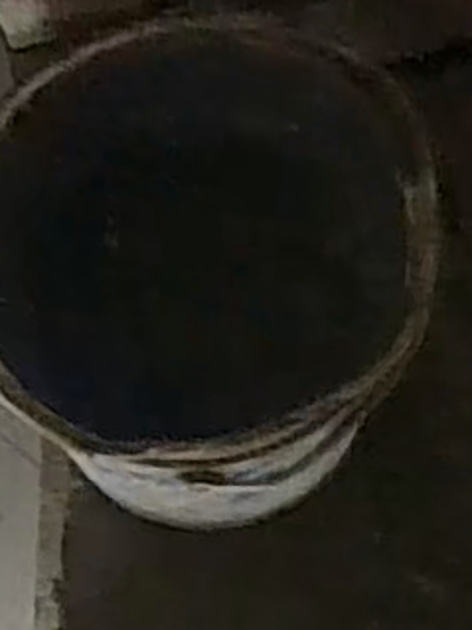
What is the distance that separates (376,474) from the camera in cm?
55.7

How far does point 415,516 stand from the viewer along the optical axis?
552 mm

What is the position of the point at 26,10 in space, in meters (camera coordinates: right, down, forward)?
(-0.106, -0.152, 0.608)

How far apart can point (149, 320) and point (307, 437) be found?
0.154m

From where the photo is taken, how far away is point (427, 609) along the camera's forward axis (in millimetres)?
534

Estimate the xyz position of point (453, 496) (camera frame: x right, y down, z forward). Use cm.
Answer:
(10.8, 9.0, 55.7)

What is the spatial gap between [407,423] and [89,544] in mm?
169

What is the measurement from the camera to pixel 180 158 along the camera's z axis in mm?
526

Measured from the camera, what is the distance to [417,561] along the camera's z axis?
543 mm

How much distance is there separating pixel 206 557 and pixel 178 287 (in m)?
0.134

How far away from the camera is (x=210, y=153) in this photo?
527 millimetres

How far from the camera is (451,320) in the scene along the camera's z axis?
0.572m

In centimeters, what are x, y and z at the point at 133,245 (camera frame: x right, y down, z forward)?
(-4.6, -3.1, 52.9)

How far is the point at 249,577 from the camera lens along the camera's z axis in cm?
54.7

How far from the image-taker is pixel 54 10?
0.615 m
